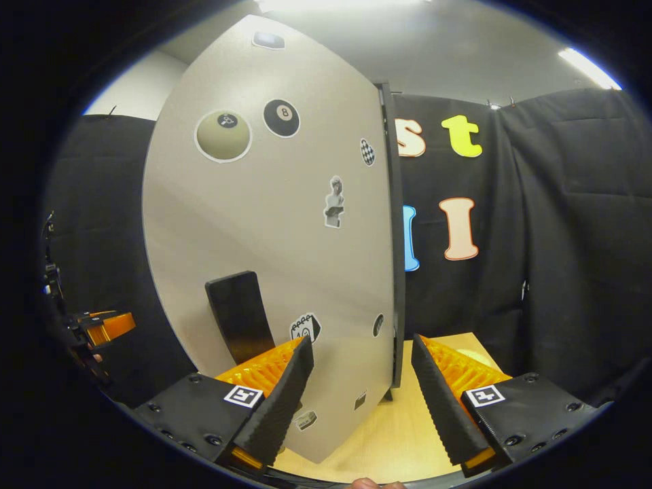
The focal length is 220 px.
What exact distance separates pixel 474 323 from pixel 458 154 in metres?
0.933

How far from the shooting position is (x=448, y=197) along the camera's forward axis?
31.66 inches

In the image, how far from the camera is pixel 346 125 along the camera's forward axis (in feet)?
0.829

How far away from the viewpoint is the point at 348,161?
0.846 ft

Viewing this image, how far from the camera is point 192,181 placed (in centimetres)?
11.2

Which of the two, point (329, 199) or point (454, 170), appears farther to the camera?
point (454, 170)

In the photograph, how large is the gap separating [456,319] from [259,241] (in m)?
1.014

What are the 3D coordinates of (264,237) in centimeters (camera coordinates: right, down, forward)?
(-4.8, -0.6, 16.3)

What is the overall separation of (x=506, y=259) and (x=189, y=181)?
1070 millimetres

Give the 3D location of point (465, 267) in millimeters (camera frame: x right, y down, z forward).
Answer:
(607, 116, 805)

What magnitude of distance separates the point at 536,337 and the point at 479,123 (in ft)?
3.946

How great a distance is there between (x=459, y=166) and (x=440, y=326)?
2.793 ft

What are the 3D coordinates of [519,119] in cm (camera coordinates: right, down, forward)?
(90.6, -73.2, 56.1)

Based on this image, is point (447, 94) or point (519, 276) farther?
point (447, 94)

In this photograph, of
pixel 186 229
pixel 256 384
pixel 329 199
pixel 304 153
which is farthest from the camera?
pixel 329 199

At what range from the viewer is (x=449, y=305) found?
2.711 feet

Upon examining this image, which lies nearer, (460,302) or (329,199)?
(329,199)

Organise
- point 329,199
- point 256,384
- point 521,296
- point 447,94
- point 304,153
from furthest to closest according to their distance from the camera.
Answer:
point 447,94
point 521,296
point 329,199
point 304,153
point 256,384

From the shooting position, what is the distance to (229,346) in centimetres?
12.3

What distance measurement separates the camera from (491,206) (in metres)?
0.763

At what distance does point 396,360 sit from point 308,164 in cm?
45.4

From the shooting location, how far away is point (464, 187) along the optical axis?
2.586 feet

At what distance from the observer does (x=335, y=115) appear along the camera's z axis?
0.758ft
